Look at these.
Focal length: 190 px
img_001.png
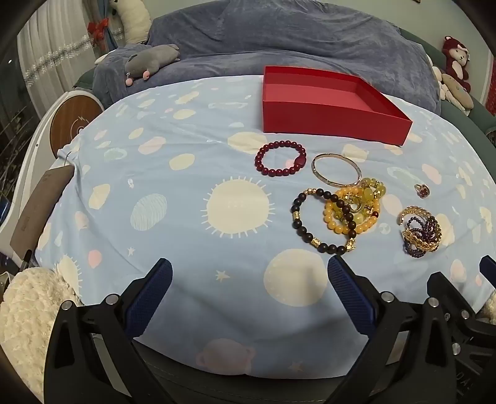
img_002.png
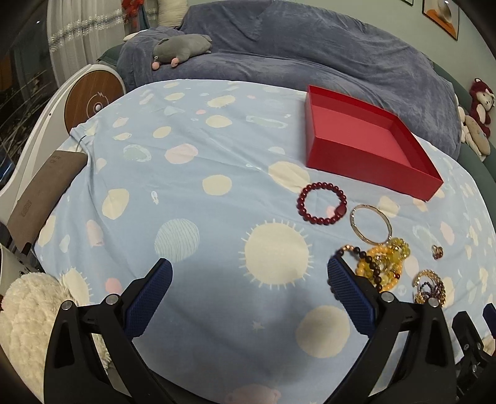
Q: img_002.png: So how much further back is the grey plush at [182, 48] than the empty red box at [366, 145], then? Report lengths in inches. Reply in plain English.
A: The grey plush at [182, 48] is farther from the camera than the empty red box at [366, 145] by 19.0 inches.
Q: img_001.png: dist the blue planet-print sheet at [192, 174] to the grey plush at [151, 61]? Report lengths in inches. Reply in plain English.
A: The actual distance between the blue planet-print sheet at [192, 174] and the grey plush at [151, 61] is close to 43.5 inches.
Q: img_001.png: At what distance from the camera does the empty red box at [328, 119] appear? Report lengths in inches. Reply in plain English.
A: In camera coordinates, the empty red box at [328, 119] has a depth of 8.9 inches.
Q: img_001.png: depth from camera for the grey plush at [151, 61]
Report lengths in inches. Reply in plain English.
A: In camera coordinates, the grey plush at [151, 61] has a depth of 31.2 inches.
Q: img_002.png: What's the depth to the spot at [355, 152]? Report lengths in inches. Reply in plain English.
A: From the look of it, the spot at [355, 152] is 8.0 inches from the camera.
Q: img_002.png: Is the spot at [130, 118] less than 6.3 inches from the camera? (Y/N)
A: N.
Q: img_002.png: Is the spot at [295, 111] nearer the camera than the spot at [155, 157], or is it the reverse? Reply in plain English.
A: Of the spot at [295, 111] and the spot at [155, 157], nearest the camera position is the spot at [155, 157].
